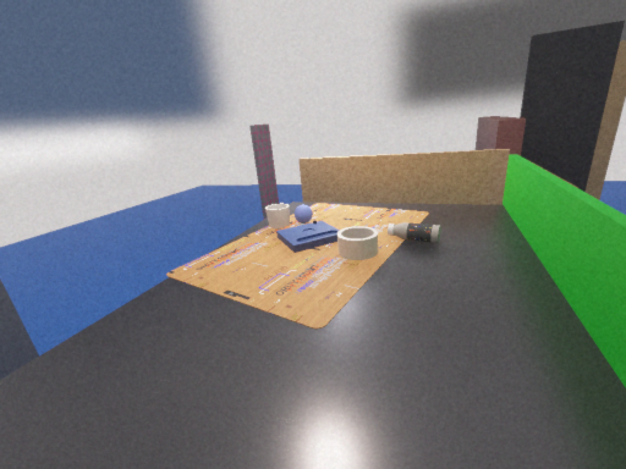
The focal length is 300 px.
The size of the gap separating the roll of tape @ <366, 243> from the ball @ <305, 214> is 21.4 centimeters.
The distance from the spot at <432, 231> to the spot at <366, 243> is 17.2 centimeters.
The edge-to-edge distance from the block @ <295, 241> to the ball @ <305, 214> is 4.2 centimeters.
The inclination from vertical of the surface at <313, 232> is 87 deg.
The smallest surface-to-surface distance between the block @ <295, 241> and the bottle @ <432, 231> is 10.9 centimeters.
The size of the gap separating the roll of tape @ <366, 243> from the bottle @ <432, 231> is 6.0 centimeters.
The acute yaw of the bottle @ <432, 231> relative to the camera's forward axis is 58 deg.
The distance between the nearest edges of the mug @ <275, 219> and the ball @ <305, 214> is 1.4 centimeters.
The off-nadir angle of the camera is 70 deg.
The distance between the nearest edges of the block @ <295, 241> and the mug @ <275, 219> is 6.9 centimeters.
